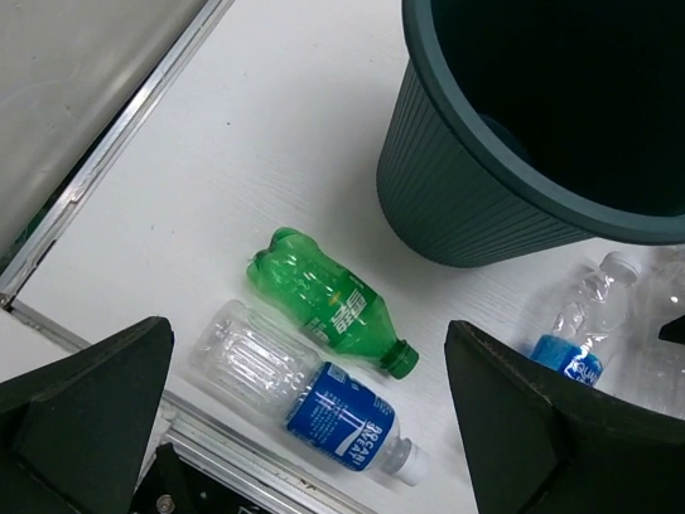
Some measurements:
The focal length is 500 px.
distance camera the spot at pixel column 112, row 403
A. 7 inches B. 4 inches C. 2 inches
B
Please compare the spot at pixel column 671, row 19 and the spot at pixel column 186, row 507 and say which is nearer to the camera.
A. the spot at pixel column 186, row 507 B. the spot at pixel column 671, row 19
B
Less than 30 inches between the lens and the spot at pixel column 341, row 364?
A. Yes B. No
A
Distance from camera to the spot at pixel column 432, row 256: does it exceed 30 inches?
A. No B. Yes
A
